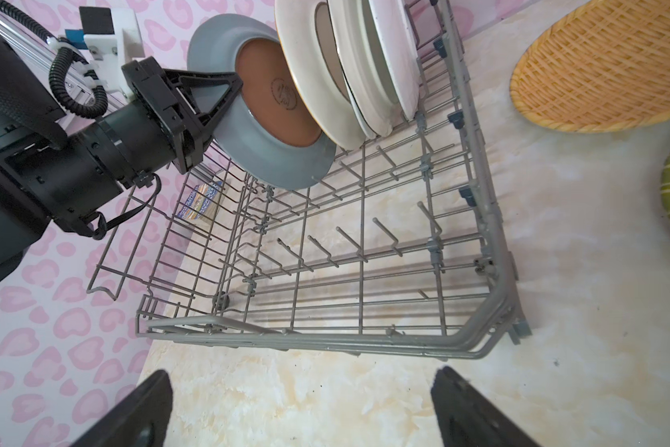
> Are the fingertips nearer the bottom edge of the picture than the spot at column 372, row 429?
No.
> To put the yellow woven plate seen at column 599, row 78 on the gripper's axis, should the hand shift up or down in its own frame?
The gripper should go up.
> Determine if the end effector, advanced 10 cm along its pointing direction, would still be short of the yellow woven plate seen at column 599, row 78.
Yes.
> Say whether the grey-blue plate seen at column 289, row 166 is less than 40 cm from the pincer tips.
Yes.
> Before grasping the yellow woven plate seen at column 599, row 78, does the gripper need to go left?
No.
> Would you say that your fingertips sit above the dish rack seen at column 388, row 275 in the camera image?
No.
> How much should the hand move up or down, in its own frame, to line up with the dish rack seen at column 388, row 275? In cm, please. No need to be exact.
Shift 11 cm down.
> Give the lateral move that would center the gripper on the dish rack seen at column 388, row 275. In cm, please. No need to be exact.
Maybe 11 cm right.
